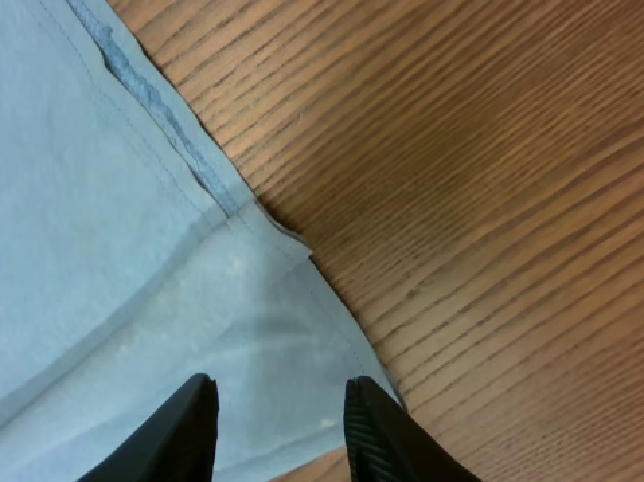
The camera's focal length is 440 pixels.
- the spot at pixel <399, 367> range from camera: 225 millimetres.
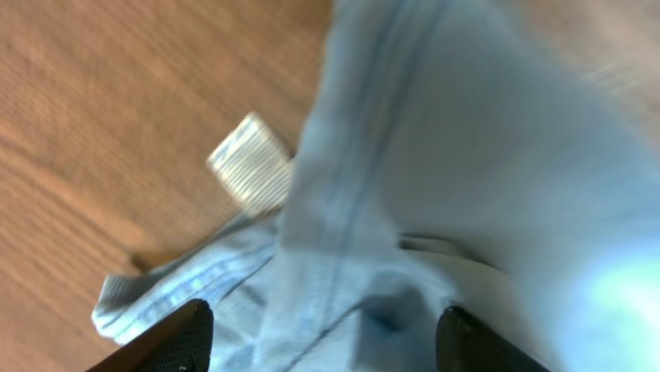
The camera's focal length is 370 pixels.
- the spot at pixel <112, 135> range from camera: 147 millimetres.
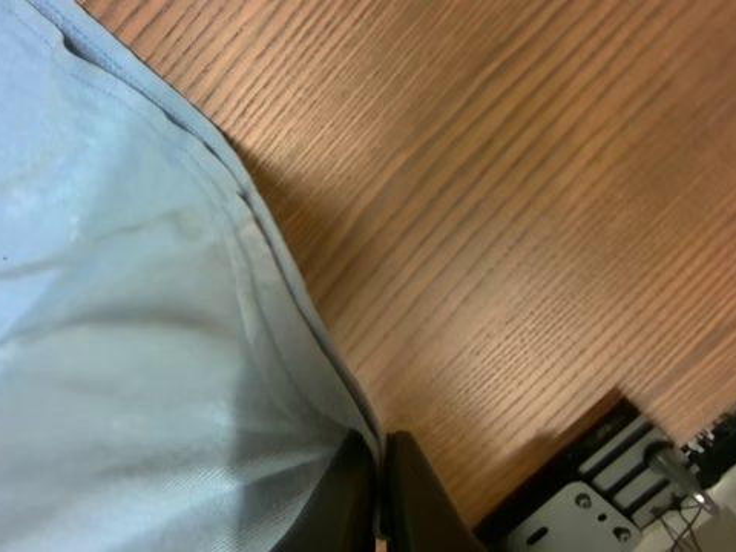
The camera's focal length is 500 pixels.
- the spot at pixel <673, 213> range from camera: 271 millimetres.
